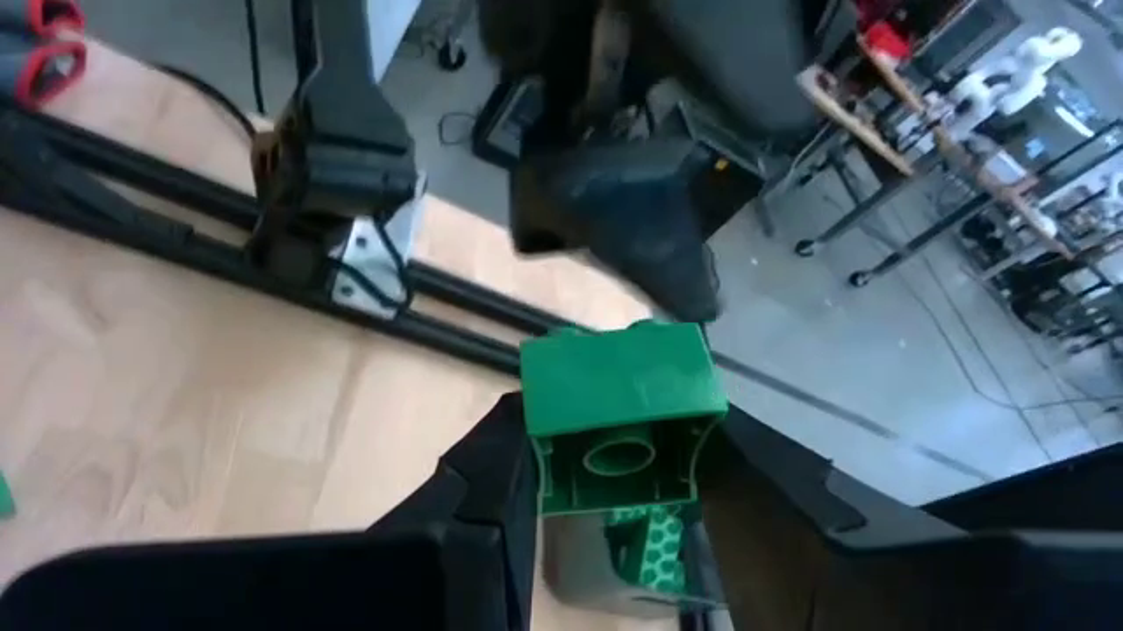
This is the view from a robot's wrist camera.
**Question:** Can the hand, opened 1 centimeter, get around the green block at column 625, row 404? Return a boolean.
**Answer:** false

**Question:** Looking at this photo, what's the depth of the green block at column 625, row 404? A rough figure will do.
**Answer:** 9 centimeters

